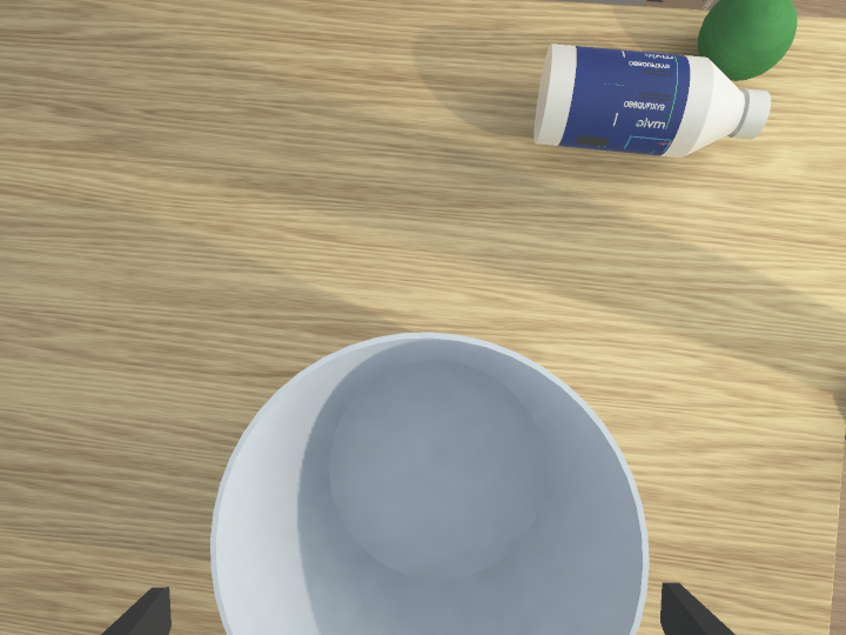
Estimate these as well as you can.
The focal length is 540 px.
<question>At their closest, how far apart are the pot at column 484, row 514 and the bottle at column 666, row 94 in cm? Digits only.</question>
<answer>14.8</answer>
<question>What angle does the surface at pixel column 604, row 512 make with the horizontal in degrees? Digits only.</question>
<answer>85</answer>
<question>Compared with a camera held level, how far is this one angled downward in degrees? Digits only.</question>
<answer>86</answer>
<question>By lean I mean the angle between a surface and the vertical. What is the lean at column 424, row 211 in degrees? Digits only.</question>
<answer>90</answer>
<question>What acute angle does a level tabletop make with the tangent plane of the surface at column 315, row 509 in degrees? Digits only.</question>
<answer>80</answer>
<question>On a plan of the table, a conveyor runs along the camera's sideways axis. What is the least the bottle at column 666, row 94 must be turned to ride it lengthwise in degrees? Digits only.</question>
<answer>7</answer>
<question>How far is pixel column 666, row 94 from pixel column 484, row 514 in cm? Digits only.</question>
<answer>30.0</answer>
